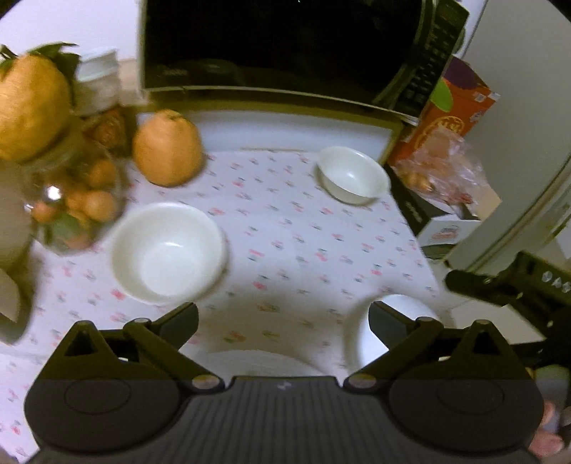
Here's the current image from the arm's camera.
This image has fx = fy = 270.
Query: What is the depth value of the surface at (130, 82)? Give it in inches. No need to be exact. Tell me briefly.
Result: It's 11 inches away.
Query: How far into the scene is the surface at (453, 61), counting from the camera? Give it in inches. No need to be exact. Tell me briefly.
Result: The depth is 13 inches.
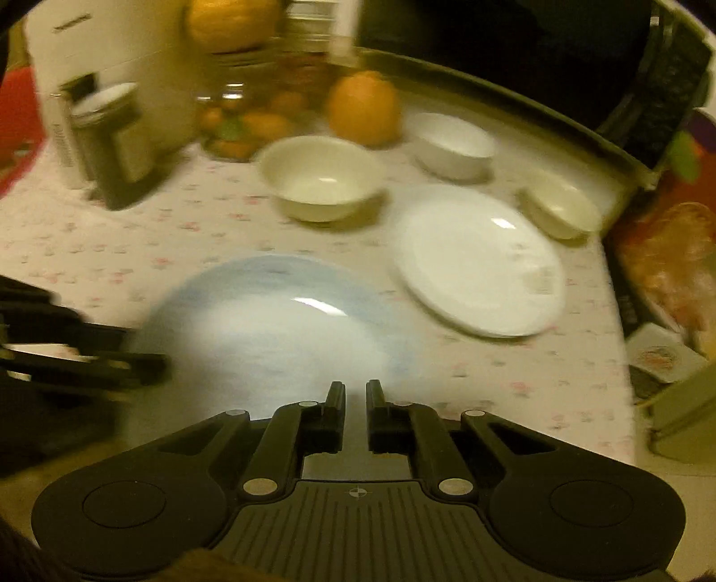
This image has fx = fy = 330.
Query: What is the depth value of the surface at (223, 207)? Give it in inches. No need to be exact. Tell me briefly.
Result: It's 11 inches away.
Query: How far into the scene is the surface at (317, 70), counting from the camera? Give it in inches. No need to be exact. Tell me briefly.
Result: The depth is 14 inches.
